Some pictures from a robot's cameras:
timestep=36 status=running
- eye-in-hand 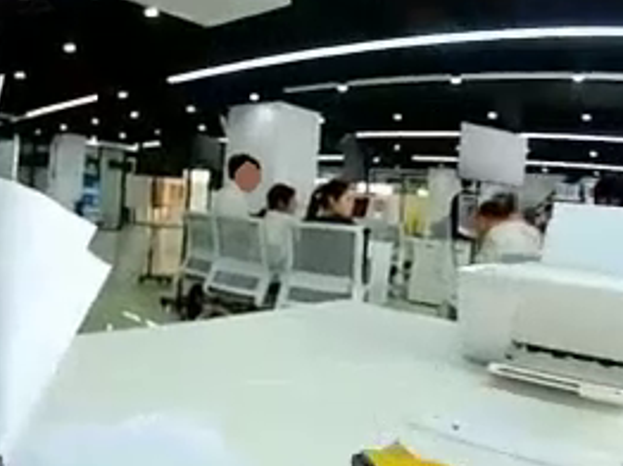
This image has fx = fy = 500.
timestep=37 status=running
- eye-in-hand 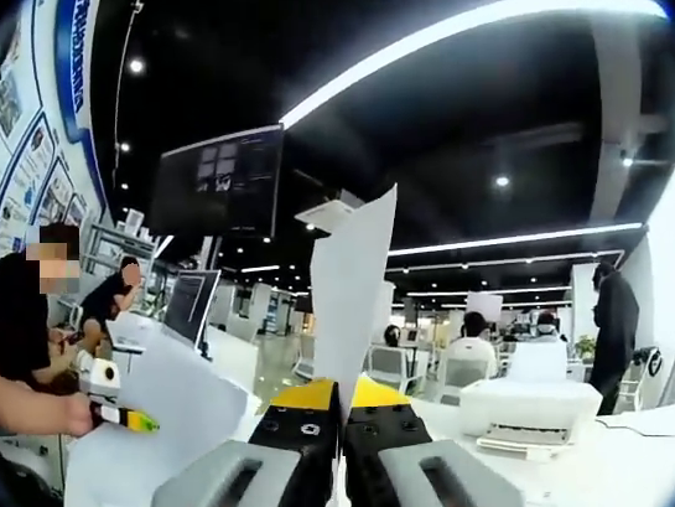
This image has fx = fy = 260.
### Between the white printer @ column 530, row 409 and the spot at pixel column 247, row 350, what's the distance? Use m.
1.94 meters

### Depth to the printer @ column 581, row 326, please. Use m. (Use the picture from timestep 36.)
0.67 meters

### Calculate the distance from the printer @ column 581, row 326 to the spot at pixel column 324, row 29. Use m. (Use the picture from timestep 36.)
4.28 meters

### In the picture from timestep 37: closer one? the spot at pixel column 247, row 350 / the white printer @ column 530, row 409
The white printer @ column 530, row 409

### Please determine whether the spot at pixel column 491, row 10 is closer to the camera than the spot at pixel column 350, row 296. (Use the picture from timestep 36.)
No

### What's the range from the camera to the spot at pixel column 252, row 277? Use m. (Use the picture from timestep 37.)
5.19 meters

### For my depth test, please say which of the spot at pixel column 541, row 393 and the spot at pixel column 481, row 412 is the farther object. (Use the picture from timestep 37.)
The spot at pixel column 481, row 412

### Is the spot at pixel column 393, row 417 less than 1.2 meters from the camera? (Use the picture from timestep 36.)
Yes

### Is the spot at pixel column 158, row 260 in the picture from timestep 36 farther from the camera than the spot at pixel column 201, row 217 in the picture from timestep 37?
Yes

